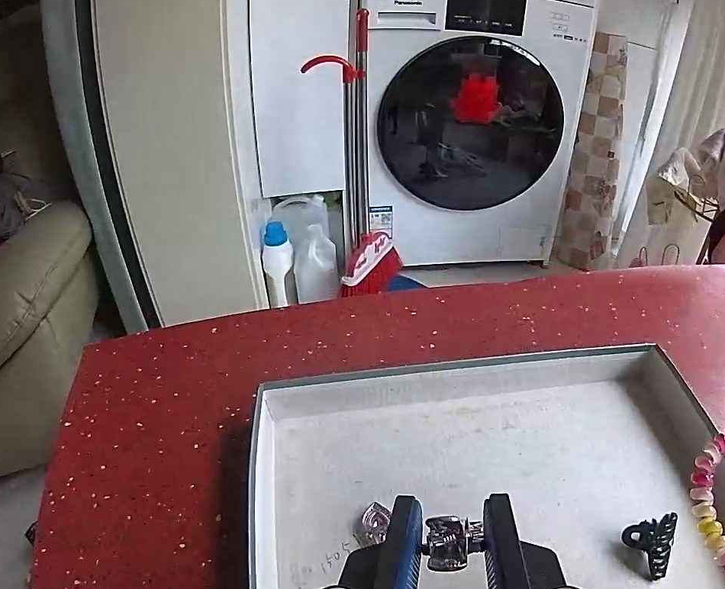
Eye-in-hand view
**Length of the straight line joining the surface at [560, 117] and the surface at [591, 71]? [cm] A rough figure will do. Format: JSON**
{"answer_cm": 19}

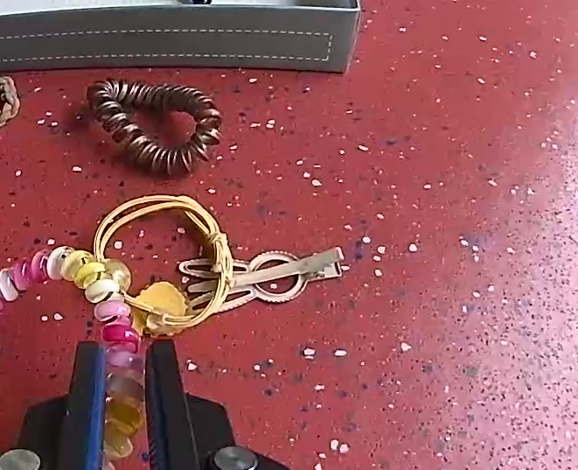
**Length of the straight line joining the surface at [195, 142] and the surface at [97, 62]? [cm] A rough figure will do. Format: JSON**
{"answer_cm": 8}

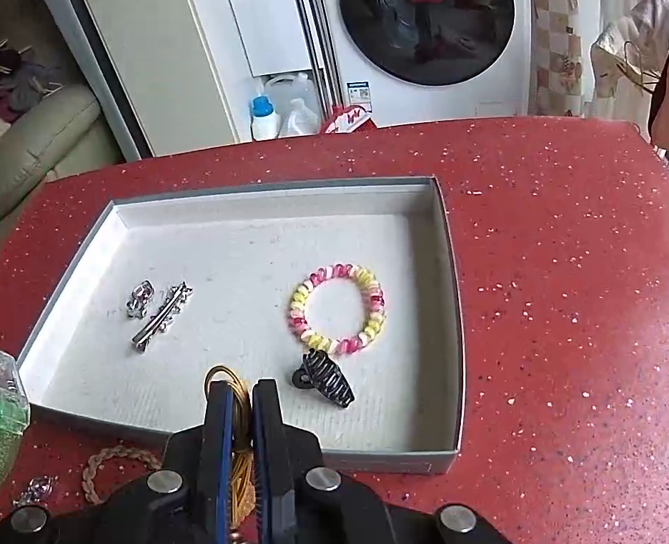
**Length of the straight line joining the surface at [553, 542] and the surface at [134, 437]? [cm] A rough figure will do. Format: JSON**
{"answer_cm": 25}

